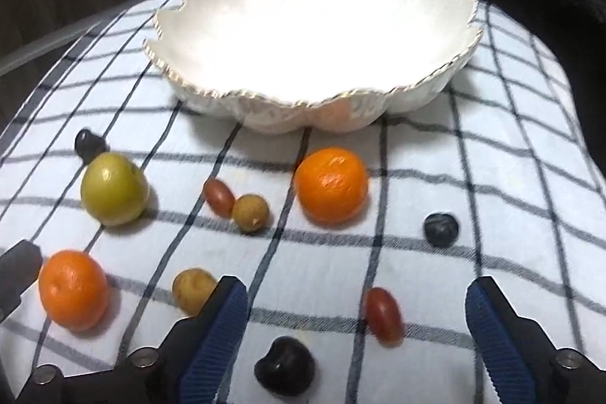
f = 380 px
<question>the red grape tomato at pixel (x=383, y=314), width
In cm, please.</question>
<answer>1.9 centimetres.</answer>
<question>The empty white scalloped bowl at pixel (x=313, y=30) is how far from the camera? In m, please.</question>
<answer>0.378 metres.</answer>
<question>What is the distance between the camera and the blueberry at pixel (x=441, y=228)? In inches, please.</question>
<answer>8.5 inches.</answer>
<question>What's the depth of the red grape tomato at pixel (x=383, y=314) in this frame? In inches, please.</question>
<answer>7.1 inches.</answer>
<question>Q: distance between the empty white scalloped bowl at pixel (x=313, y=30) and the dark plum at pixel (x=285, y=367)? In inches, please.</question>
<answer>12.9 inches.</answer>
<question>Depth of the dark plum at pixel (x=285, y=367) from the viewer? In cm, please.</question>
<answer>15.4 centimetres.</answer>
